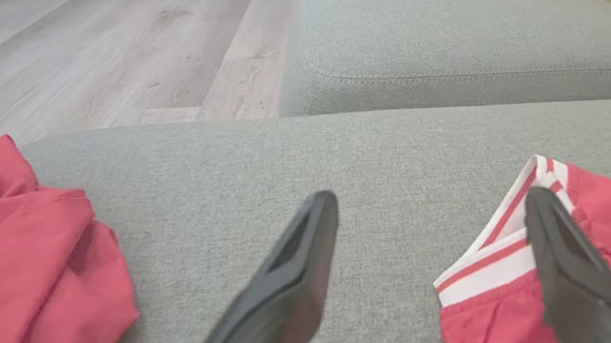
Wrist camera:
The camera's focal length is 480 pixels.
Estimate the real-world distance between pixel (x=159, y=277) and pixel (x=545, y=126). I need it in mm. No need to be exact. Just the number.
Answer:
283
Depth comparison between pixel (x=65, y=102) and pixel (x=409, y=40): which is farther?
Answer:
pixel (x=65, y=102)
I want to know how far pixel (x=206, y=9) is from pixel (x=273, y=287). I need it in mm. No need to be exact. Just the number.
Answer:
2087
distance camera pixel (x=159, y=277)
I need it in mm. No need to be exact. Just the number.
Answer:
253
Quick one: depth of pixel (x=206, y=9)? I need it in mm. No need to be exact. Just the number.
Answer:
2023
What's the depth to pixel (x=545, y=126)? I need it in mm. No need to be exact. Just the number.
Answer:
343
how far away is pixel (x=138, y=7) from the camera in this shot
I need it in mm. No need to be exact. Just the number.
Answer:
2066
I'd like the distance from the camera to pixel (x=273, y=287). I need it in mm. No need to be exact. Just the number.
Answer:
81
